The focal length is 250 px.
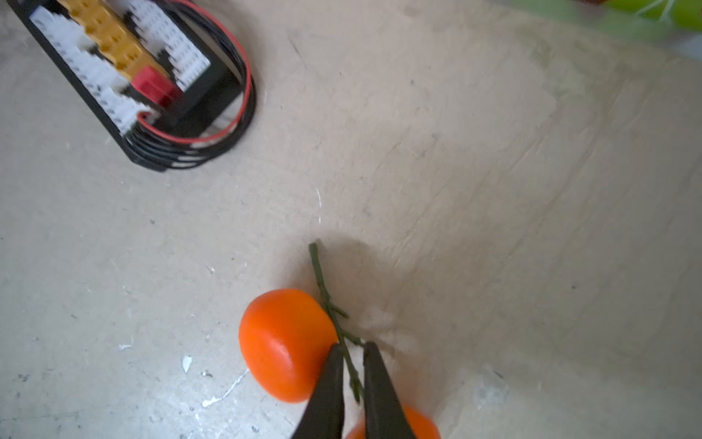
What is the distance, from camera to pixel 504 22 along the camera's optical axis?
13.6 centimetres

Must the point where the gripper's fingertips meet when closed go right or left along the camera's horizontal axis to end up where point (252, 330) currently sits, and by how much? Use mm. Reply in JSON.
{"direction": "left", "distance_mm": 38}

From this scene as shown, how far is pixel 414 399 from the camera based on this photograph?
0.389 feet

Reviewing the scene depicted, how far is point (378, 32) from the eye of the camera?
141 millimetres

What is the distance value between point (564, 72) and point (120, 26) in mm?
232

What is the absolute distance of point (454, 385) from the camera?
0.118 metres

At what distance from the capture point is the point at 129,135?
0.122 m

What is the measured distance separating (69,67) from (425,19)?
0.200m

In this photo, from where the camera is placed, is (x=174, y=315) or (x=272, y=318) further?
(x=174, y=315)

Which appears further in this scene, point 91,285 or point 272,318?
point 91,285

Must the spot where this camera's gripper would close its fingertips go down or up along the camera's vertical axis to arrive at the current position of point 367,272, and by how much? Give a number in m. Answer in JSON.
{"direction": "up", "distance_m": 0.025}

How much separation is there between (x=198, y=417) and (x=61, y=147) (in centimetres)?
16.9

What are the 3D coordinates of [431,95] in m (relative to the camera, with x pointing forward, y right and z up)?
(0.134, 0.045, 0.063)

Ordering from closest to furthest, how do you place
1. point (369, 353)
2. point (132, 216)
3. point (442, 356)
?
point (369, 353) → point (442, 356) → point (132, 216)

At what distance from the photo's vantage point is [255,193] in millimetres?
136

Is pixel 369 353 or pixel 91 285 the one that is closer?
pixel 369 353

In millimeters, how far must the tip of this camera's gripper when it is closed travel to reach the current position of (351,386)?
36

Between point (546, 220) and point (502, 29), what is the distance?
3.93 inches

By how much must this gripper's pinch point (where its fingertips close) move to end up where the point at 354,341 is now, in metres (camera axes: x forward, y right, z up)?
(0.028, 0.002, -0.006)

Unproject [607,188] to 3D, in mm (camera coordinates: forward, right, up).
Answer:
(121, 127, 14)

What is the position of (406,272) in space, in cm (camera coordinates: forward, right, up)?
(12.5, 2.9, -2.5)

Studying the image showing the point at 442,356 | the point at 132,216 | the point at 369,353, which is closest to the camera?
the point at 369,353

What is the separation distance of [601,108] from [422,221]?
106mm

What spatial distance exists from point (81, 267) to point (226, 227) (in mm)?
89

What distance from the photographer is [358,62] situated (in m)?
0.140

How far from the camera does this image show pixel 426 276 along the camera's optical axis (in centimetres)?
12.4

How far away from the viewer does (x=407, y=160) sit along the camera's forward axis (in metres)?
0.131
